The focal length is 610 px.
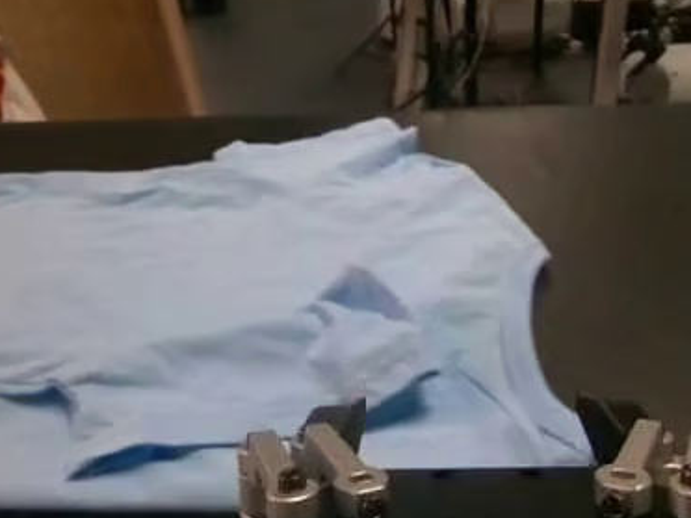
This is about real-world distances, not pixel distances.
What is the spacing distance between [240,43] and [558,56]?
6.492 ft

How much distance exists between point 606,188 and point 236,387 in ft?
0.992

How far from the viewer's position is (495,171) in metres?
0.475

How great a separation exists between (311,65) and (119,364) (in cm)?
340.8

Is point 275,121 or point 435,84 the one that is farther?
point 435,84

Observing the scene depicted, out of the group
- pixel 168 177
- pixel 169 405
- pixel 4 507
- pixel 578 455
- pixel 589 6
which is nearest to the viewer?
pixel 578 455

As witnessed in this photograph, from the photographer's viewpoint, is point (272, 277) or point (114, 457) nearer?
point (114, 457)

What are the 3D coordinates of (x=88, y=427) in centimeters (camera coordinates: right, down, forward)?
(-11.4, 7.6, 29.6)

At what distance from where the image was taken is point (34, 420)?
0.311 meters

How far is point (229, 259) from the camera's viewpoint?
1.356 feet

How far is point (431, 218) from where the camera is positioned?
0.423 meters

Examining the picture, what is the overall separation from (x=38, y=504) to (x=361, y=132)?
38.3 centimetres

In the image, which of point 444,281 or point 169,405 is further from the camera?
point 444,281

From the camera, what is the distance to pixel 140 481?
0.889 ft

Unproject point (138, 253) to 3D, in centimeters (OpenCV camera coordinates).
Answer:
(-13.5, -0.4, 43.4)

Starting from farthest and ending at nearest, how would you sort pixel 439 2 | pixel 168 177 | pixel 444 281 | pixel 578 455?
1. pixel 439 2
2. pixel 168 177
3. pixel 444 281
4. pixel 578 455

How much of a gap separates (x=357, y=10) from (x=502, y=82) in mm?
1888

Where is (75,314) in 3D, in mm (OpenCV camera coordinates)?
(-154, 32, 383)

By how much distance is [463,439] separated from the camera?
0.264 m

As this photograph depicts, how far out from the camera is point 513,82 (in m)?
3.011

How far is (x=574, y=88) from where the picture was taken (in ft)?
9.421

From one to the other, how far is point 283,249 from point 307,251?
1.7cm

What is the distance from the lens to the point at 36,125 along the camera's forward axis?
660 mm
